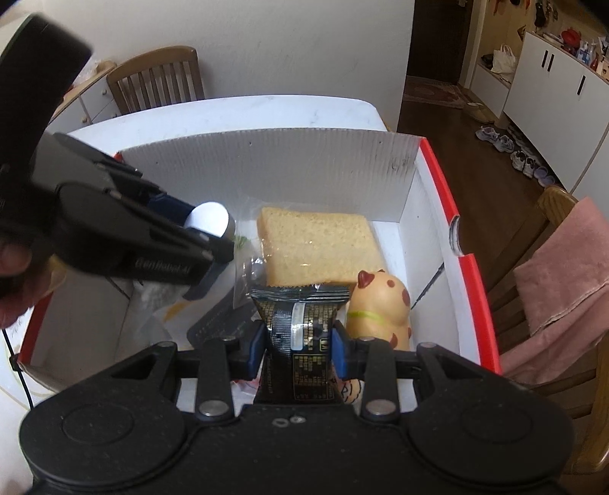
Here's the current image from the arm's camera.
| the black foil snack packet seen at 300,323 camera distance | 0.13 m |
| depth offset the surface at 225,90 relative to the surface at 297,328 | 0.93 m |
| camera proximity the surface at 448,278 vs the surface at 539,288 | the surface at 448,278 |
| line length the surface at 297,328 to the surface at 225,90 | 1.25 m |
| estimated depth of the surface at 465,220 | 1.25 m |
| distance from camera to the surface at 299,136 | 0.21 m |
| the surface at 448,278 / the surface at 539,288 distance | 0.36 m |
| measured depth of the surface at 284,396 | 0.12 m |
